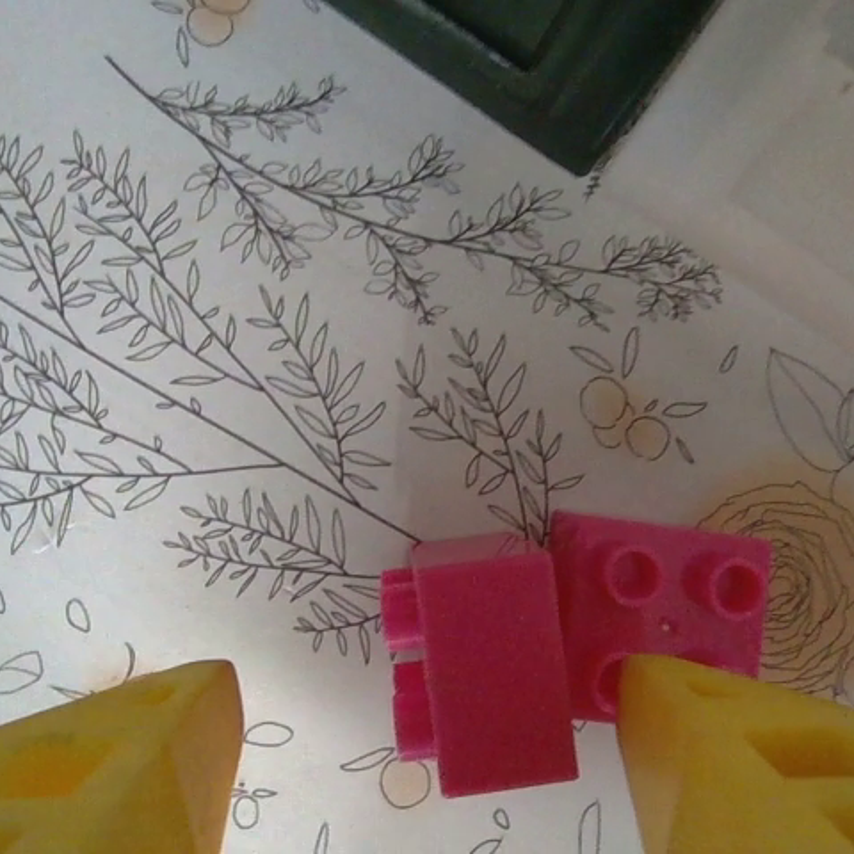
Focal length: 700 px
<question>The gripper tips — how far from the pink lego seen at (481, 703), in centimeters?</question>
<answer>0.7 centimeters</answer>
